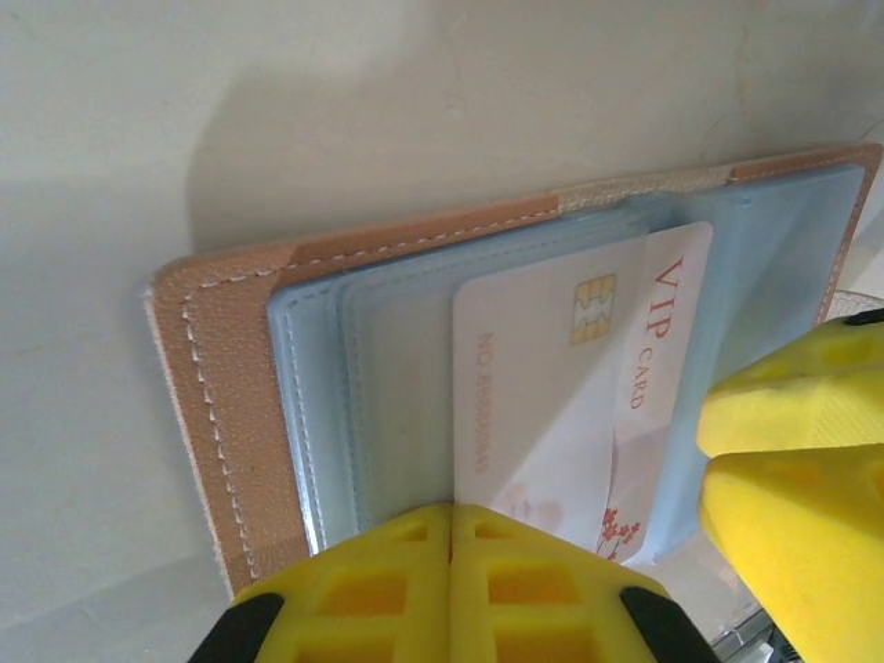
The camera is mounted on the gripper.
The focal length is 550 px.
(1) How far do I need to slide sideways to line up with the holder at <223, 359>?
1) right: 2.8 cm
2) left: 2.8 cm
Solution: 2) left: 2.8 cm
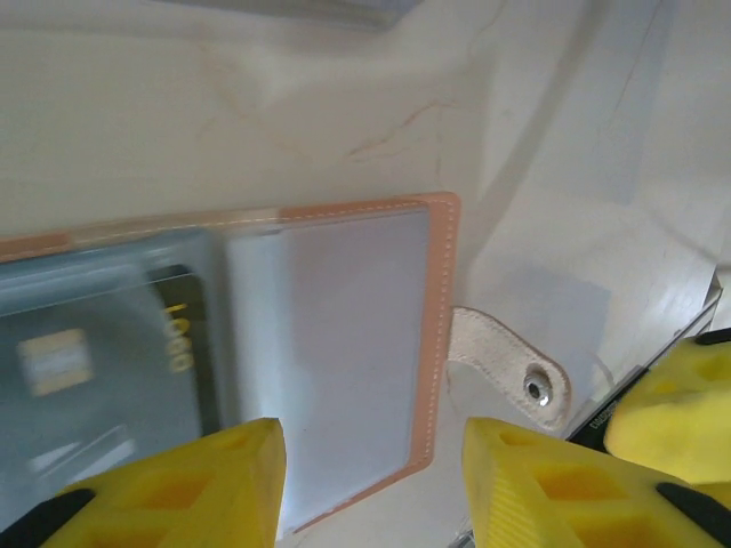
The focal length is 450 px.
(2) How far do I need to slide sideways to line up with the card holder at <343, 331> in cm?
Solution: Left: 0.8 cm
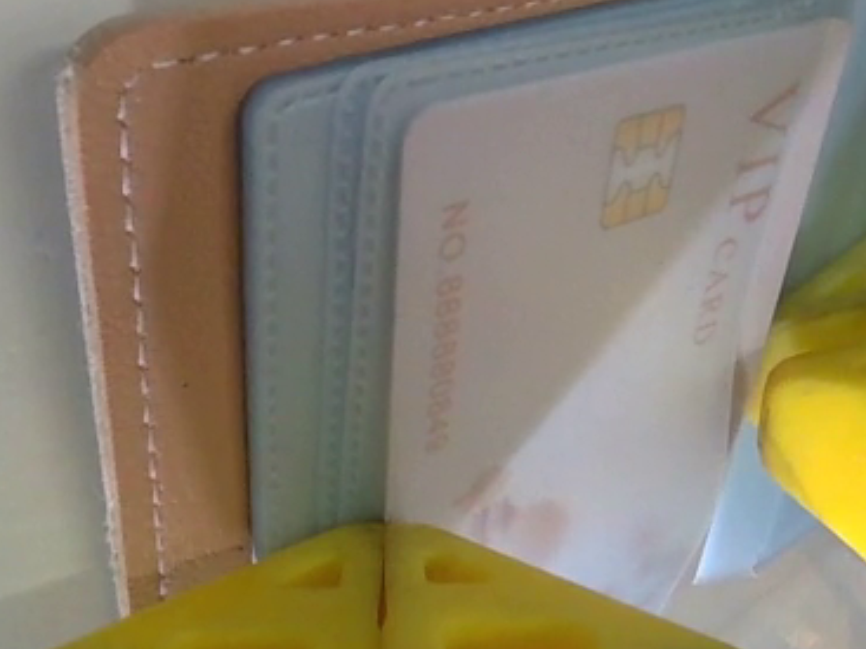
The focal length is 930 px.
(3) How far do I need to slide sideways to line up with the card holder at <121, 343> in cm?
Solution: Left: 2.0 cm
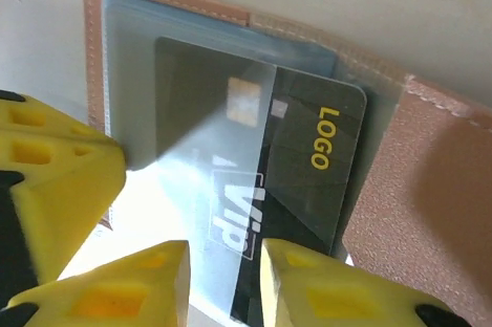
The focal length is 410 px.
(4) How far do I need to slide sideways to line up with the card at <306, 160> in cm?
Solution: Right: 1.9 cm
